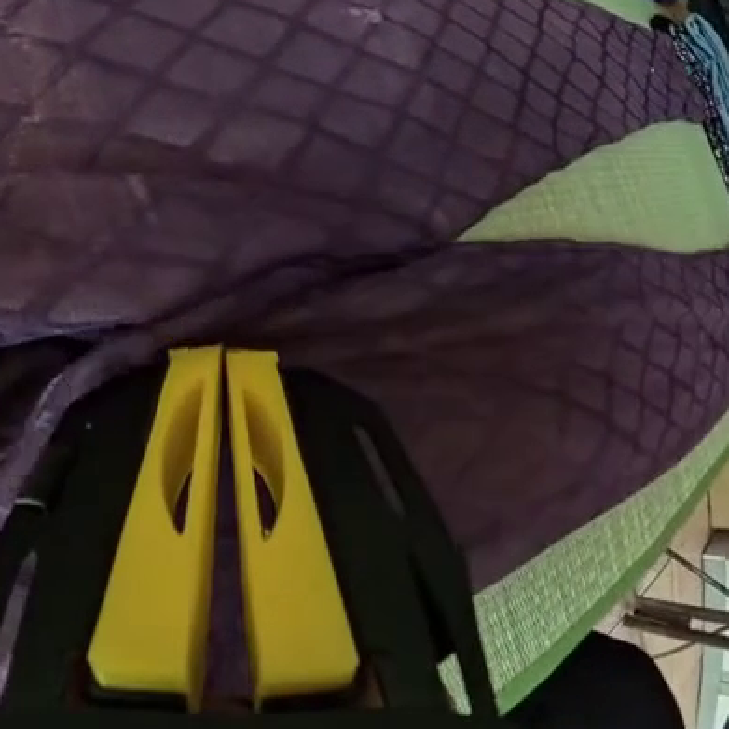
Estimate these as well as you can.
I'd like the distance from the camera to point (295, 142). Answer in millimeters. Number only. 226
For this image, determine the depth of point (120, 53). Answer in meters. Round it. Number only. 0.19
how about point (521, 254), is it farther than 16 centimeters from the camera yes
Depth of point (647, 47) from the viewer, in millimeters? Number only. 537
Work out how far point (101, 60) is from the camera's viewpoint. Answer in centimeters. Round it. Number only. 18
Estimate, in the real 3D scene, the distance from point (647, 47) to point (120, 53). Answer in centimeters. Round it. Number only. 63
